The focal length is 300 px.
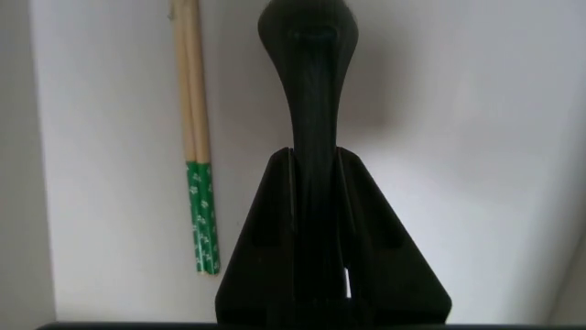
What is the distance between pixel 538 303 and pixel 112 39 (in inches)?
12.79

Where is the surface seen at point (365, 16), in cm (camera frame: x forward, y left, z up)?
(16.2, -4.1, 8.2)

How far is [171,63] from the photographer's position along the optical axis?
0.171 meters

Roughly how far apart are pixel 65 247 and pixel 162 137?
0.390ft

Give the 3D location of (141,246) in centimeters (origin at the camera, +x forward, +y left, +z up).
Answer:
(21.1, 10.6, -5.7)

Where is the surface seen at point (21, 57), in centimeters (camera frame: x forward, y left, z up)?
(16.6, 15.1, 6.1)

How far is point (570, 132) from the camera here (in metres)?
0.175

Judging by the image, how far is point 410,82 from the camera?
0.172 m

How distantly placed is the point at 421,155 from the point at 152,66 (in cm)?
17.0

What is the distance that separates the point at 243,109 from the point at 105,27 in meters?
0.088

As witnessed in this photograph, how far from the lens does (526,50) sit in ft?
0.533

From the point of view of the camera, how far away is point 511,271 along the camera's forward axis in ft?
0.677

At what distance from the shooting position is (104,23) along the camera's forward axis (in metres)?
0.166

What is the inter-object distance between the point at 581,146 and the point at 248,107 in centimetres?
20.1

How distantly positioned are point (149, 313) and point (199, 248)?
0.083m

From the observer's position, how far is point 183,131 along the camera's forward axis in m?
0.181

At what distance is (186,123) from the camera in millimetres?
178

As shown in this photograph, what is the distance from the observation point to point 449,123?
0.178 meters
